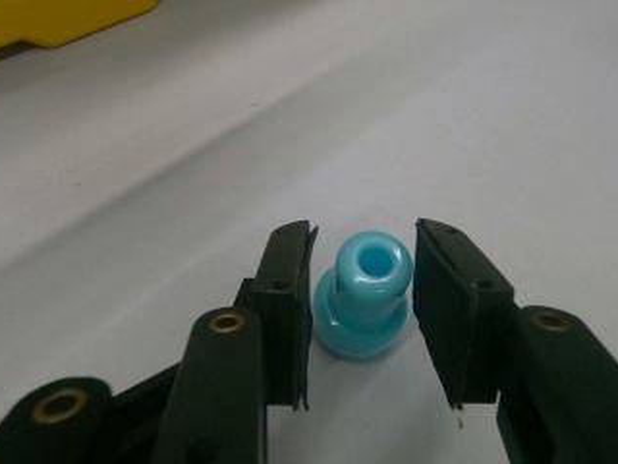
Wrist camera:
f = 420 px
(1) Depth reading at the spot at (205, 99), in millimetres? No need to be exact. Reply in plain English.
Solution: 168mm.
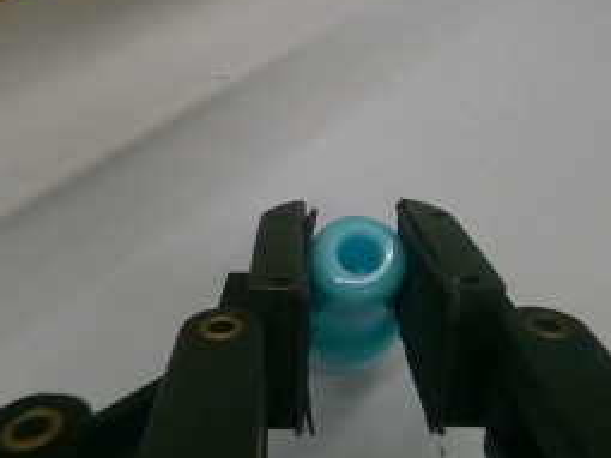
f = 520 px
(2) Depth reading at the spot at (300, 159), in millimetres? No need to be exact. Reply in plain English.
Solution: 159mm.
